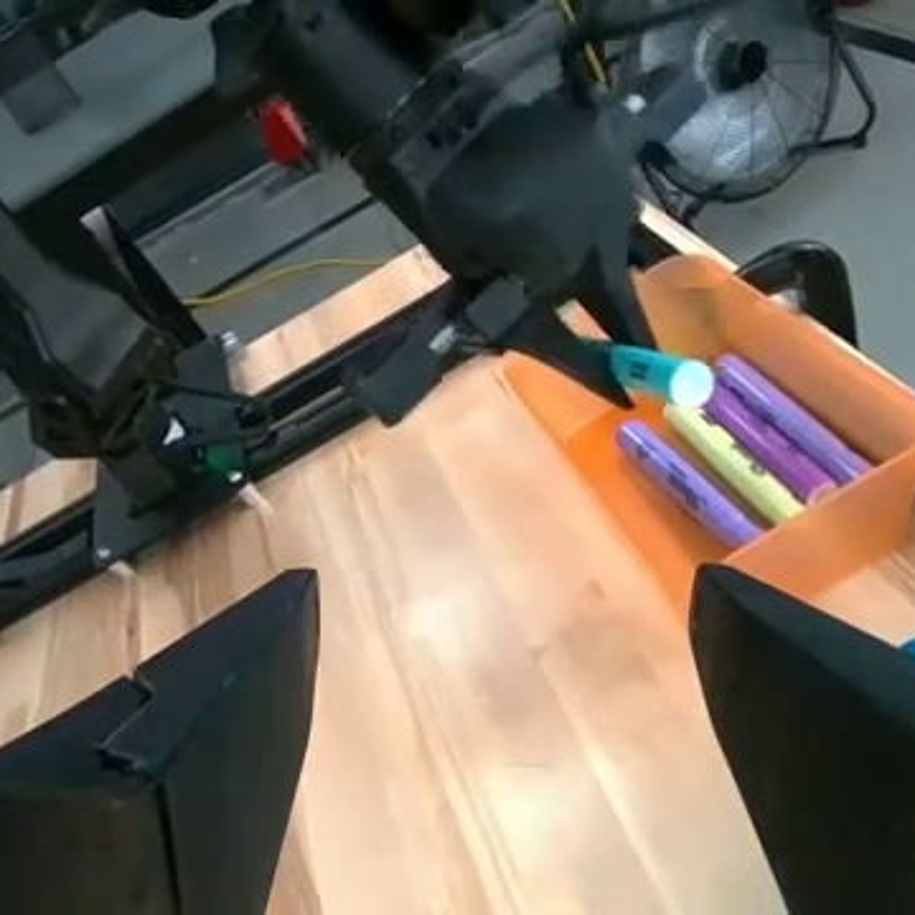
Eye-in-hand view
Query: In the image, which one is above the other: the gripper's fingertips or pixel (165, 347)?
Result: Pixel (165, 347).
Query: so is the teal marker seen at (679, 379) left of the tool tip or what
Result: No.
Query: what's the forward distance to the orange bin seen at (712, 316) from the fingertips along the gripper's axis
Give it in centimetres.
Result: About 36.0cm.
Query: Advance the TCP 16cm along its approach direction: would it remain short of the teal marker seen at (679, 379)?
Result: Yes.
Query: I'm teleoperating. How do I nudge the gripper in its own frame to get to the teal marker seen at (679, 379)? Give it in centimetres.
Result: 8.5cm right; 2.9cm down; 21.9cm forward.
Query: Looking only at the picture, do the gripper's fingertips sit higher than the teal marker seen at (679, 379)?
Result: No.
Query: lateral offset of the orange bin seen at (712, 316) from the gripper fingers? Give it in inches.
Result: 5.6in right.
